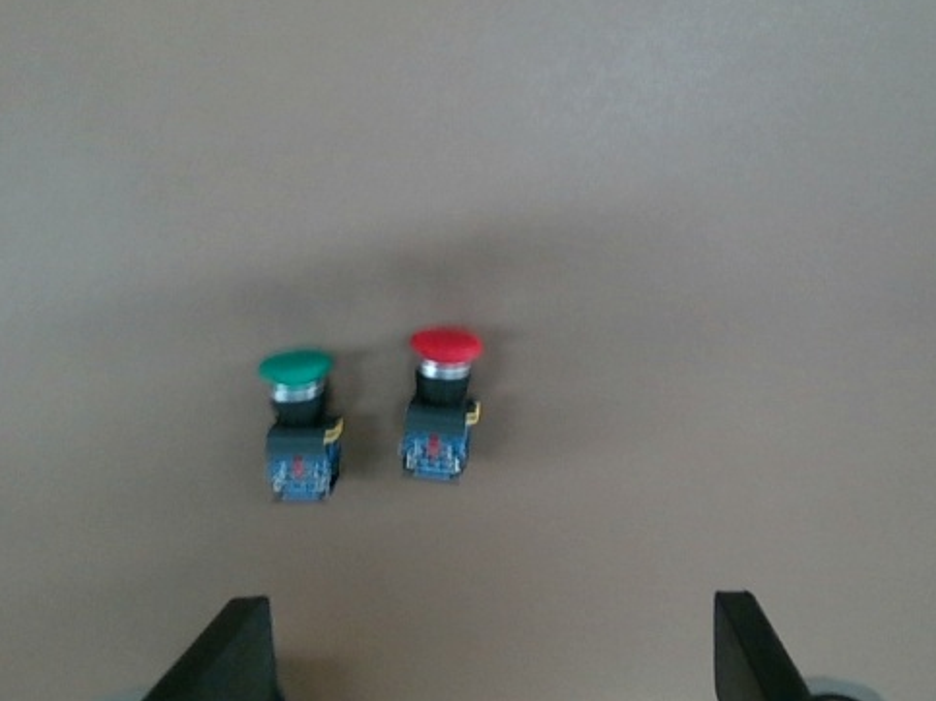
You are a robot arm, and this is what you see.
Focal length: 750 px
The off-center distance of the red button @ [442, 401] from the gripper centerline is 40 millimetres to the left.
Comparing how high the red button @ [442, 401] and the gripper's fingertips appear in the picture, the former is higher.
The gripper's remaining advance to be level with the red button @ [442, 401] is 239 millimetres.
